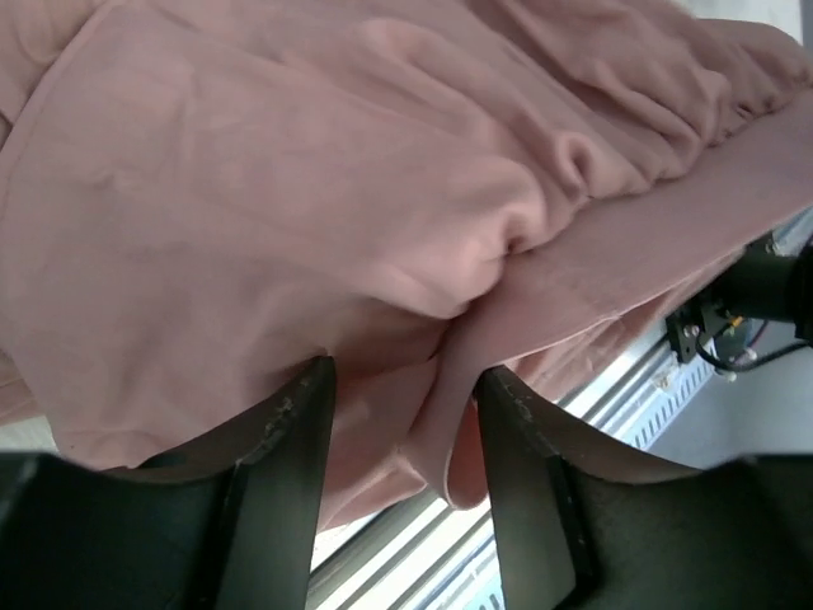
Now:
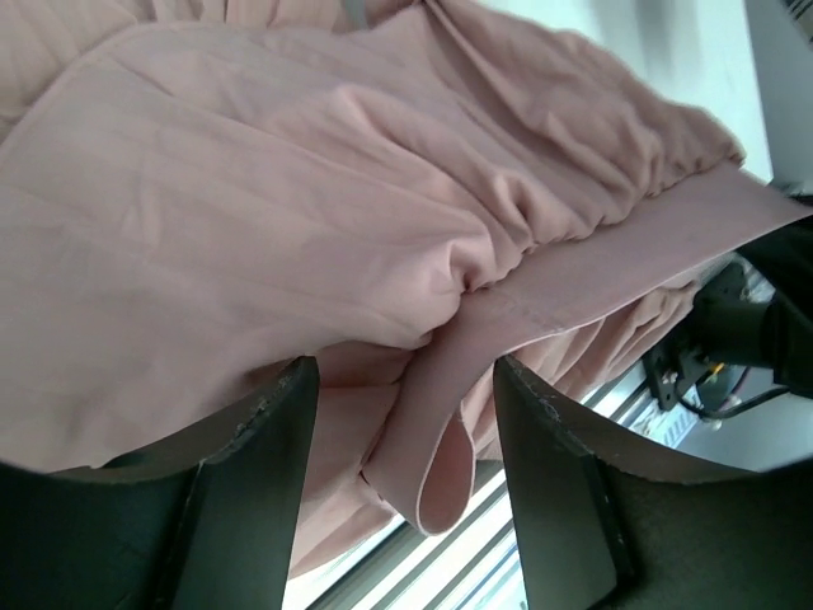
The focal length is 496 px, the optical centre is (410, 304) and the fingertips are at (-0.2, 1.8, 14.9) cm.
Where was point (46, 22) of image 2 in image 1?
out of view
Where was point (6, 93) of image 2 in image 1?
[40, 39]
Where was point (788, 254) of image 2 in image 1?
out of view
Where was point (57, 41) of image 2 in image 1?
out of view
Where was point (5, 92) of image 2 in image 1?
[38, 37]
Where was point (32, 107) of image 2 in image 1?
[63, 52]
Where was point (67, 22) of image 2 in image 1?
out of view
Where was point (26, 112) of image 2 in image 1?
[57, 57]
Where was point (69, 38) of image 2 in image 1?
out of view
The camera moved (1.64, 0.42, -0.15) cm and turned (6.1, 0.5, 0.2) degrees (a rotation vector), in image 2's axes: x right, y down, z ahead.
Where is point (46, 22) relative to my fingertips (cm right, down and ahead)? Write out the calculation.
Same point in image 1: out of view, so can't triangulate
Depth by eye ~ 18.4 cm
Right of the camera ~ -13.7 cm
Down from the camera ~ -10.6 cm
From the fingertips = (right, down, depth) - fingertips = (-13.7, -10.6, 18.4) - (-0.2, 1.8, 14.9) = (-13.5, -12.4, 3.5) cm
If I closed now, would that point be between the fingertips? no
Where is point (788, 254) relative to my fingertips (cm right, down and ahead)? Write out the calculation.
Same point in image 1: out of view, so can't triangulate
Depth by eye ~ 22.1 cm
Right of the camera ~ 17.1 cm
Down from the camera ~ -2.2 cm
From the fingertips = (right, down, depth) - fingertips = (17.1, -2.2, 22.1) - (-0.2, 1.8, 14.9) = (17.3, -4.0, 7.2) cm
If I closed now, would that point be between the fingertips? no
